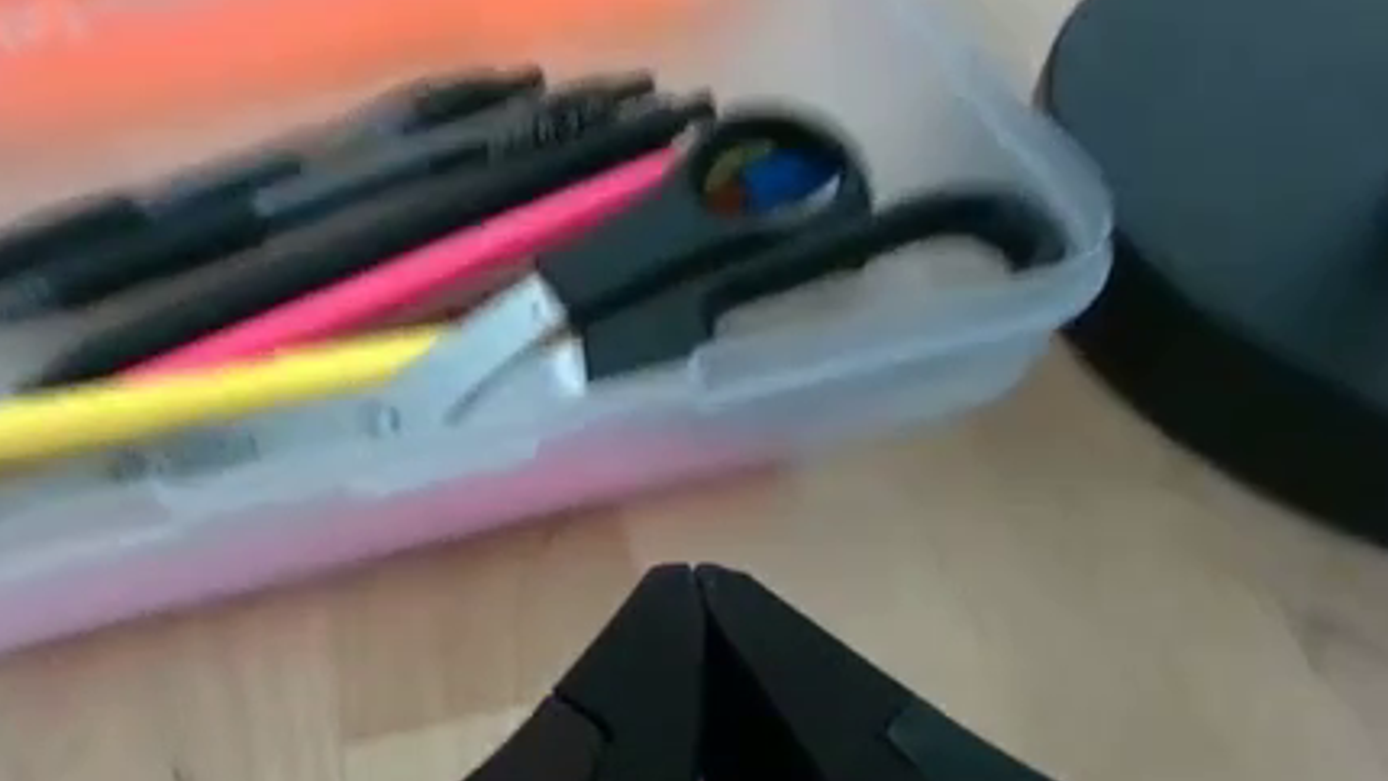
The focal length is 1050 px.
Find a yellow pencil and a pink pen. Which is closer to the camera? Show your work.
Yellow pencil: pixel (91, 417), depth ~ 16.0 cm
Pink pen: pixel (479, 253), depth ~ 18.6 cm
Depths: 16.0 < 18.6
Closer to the camera: yellow pencil
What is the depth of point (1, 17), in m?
0.231
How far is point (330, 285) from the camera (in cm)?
18.4
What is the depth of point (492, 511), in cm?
16.6
